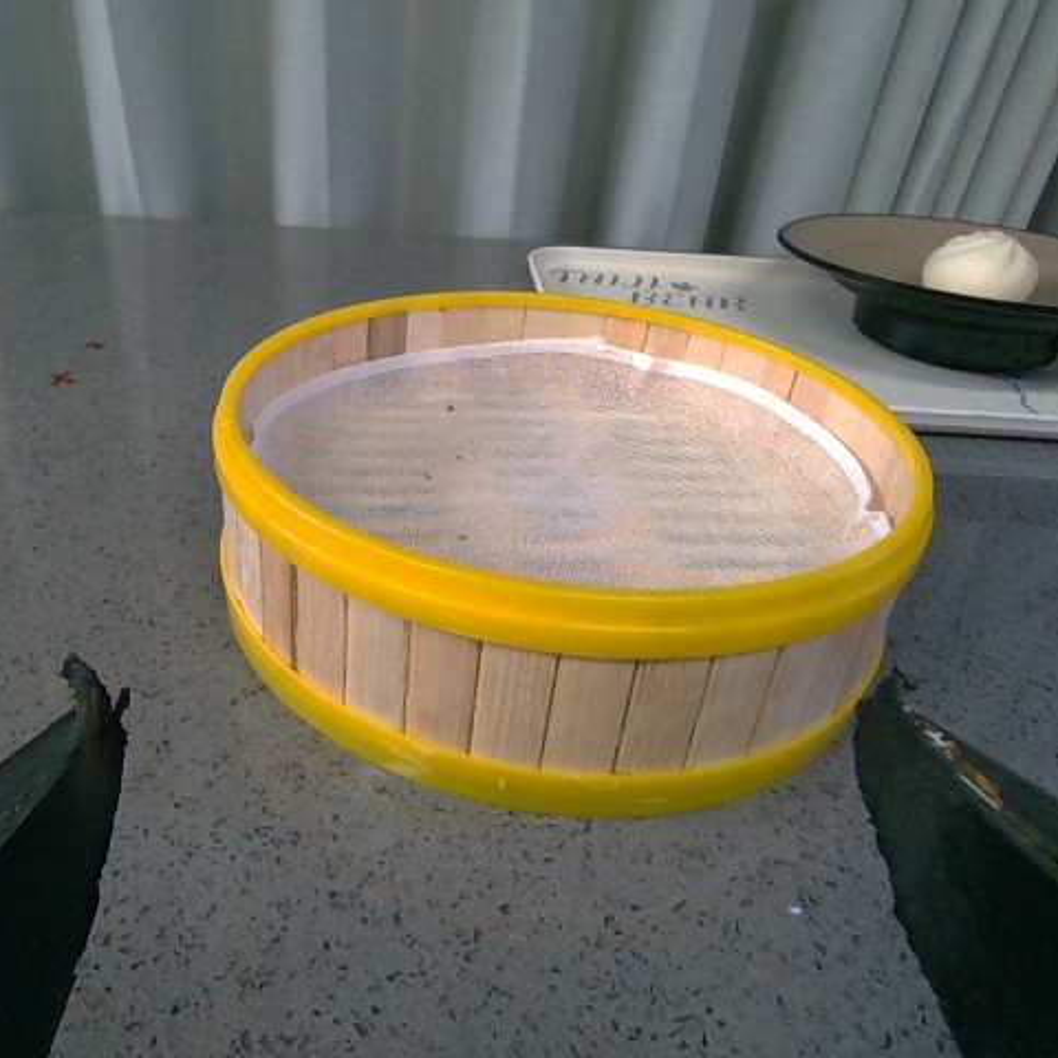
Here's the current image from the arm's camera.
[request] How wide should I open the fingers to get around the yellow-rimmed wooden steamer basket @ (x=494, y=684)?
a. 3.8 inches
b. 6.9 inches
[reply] b.
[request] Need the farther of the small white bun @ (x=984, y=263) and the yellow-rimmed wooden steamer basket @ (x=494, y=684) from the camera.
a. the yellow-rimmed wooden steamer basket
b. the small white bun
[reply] b.
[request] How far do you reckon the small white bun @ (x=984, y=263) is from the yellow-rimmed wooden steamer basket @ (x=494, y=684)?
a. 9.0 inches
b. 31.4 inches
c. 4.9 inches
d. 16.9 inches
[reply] d.
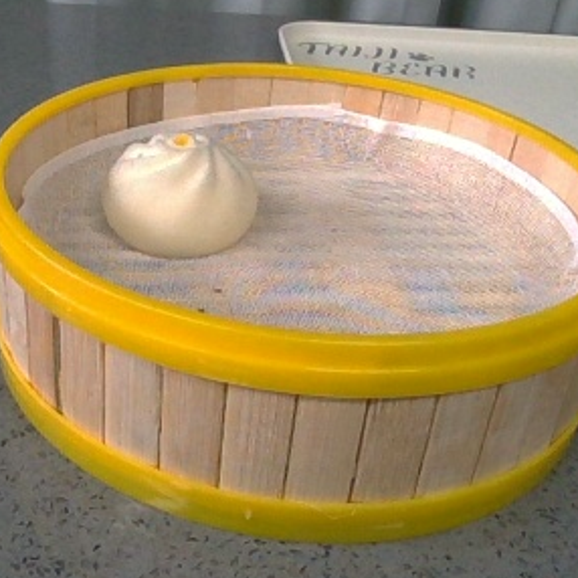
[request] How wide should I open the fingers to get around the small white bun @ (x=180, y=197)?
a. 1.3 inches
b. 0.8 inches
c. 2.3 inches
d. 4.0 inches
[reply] c.
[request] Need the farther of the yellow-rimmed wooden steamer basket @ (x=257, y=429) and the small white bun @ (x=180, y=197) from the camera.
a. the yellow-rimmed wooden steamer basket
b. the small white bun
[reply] b.
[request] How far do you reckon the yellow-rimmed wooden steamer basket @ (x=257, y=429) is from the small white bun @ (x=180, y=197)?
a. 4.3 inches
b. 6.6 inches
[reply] a.
